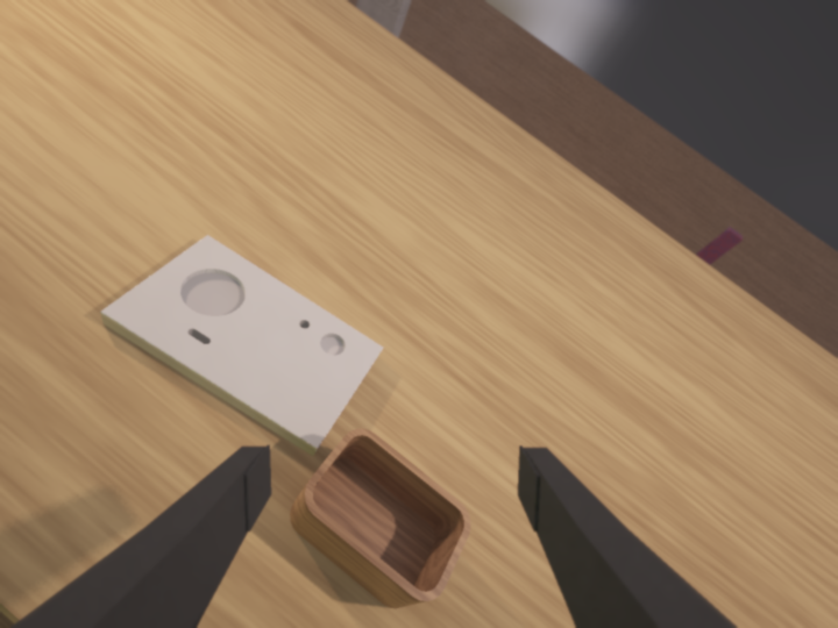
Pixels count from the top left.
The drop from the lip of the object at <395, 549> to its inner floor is 4.1 cm.
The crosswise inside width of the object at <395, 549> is 4.8 cm.
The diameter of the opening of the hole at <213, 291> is 4.1 cm.
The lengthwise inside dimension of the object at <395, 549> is 8.1 cm.
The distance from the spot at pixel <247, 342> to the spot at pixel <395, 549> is 16.1 cm.
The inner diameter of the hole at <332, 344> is 1.9 cm.
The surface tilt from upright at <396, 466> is 1°.
